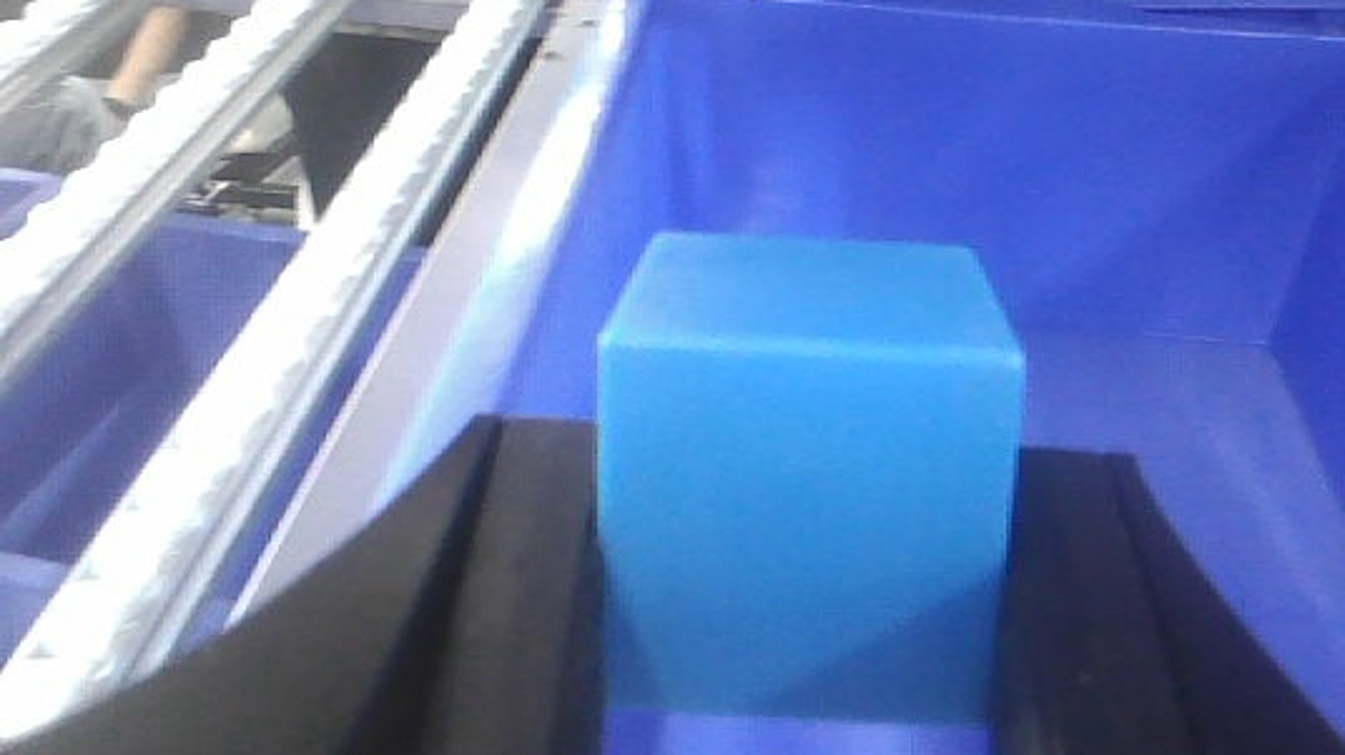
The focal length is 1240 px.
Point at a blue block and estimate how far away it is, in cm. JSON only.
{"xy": [811, 395], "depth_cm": 9.8}
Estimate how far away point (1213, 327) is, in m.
0.626
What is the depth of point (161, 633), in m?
0.480
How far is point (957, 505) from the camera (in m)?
0.101
